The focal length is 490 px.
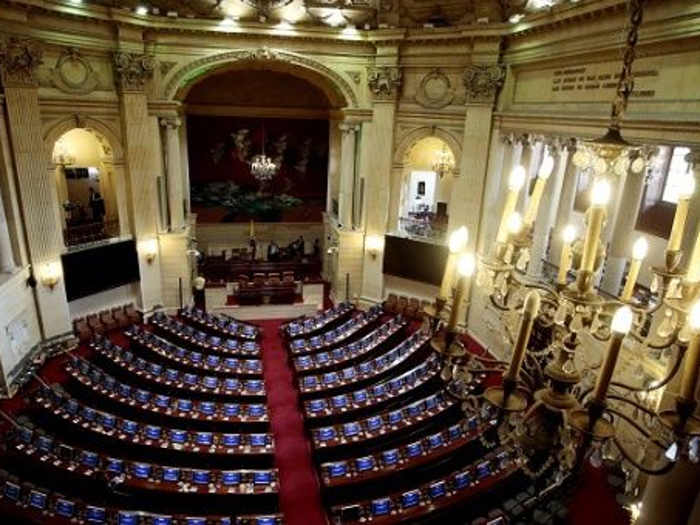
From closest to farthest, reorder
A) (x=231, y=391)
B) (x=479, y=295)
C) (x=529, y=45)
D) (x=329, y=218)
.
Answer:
1. (x=231, y=391)
2. (x=529, y=45)
3. (x=479, y=295)
4. (x=329, y=218)

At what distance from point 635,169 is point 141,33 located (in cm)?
1299

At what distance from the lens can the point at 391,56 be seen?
14416 mm

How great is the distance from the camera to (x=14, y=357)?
1119 centimetres

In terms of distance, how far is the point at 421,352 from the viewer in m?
12.3

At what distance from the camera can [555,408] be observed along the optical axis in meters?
3.16

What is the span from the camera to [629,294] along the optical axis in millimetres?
3738

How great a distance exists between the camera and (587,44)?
10406 mm

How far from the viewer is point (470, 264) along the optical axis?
3.52 m

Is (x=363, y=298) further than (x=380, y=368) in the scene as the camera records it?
Yes

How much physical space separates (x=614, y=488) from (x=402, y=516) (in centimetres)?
415

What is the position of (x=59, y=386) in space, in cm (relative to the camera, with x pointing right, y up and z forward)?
(-628, -269, 1031)

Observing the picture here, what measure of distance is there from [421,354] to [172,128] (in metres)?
9.64

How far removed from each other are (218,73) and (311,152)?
4964mm

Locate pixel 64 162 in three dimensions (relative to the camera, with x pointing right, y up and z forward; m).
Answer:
(-9.24, 3.22, 15.42)

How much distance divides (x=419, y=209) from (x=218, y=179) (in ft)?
26.7

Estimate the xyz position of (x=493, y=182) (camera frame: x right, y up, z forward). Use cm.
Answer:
(397, 221, 1395)

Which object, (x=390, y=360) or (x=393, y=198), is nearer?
(x=390, y=360)

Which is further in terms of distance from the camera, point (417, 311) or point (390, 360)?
point (417, 311)

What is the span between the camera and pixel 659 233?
1427 cm

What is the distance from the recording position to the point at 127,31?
12.7 meters

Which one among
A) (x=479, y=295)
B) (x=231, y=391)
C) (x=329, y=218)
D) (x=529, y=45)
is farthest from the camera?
(x=329, y=218)

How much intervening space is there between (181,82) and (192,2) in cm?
214
